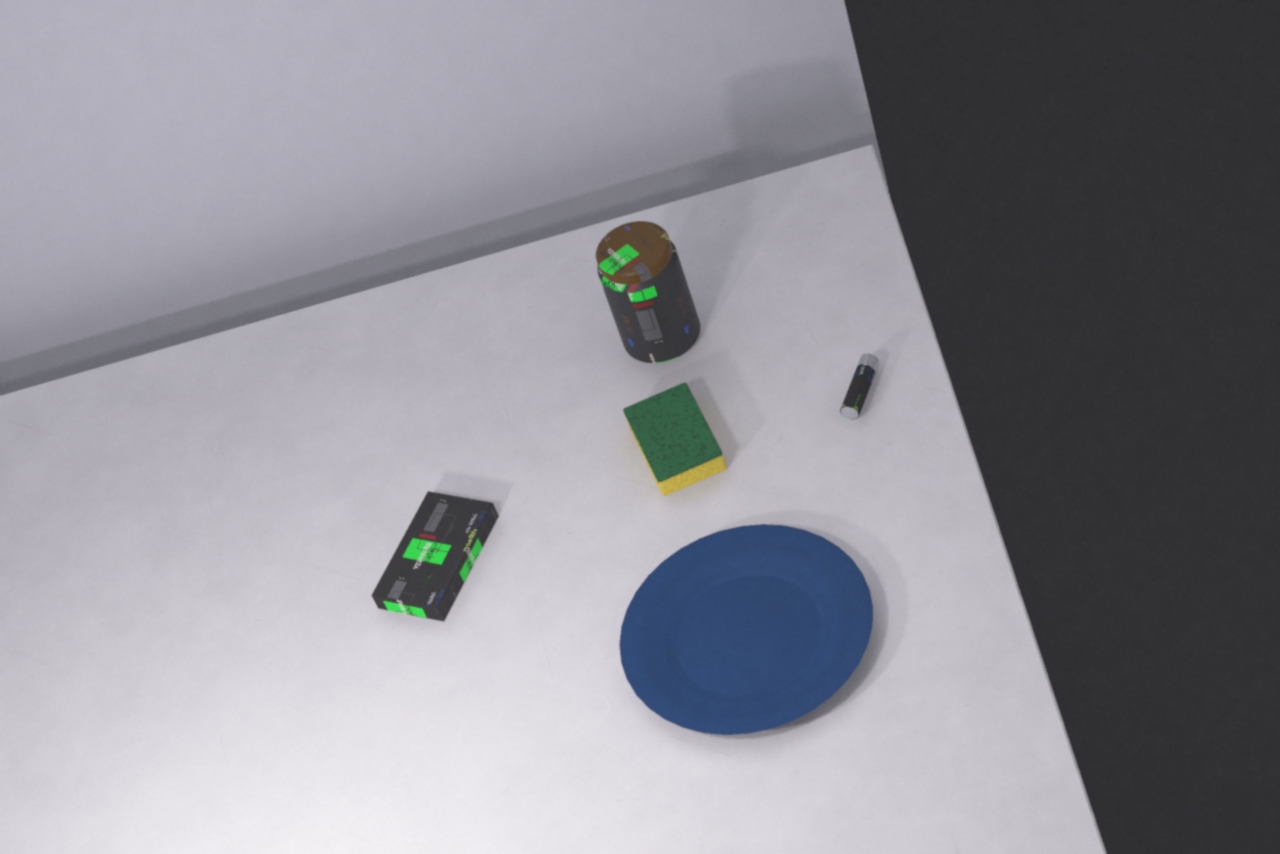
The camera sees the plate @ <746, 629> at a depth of 2.27 metres.
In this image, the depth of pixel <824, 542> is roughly 2.29 metres.
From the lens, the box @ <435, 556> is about 2.38 metres away.
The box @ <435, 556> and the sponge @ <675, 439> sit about 0.24 metres from each other.
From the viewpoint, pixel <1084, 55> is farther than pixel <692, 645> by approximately 1.46 metres.
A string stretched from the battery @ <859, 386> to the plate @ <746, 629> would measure 0.27 metres.
